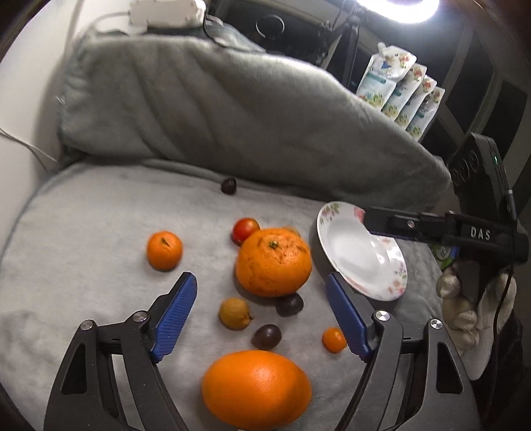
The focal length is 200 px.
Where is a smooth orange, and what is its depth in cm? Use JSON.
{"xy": [256, 389], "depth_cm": 9.0}
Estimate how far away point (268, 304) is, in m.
0.196
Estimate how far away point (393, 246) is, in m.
0.304
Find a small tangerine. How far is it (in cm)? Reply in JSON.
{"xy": [165, 249], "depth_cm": 17.0}
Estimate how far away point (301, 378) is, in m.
0.106
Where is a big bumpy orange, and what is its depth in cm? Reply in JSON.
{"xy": [274, 262], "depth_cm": 16.9}
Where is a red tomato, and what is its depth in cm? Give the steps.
Pixel: (245, 229)
Edge pixels: (231, 240), (254, 219)
Apparent size = √((254 − 231)² + (240 − 219)²) = 31 px
Physical size ≈ 3.6 cm
Distance = focal length × physical size / apparent size = 200 × 3.6 / 31 = 23.2 cm
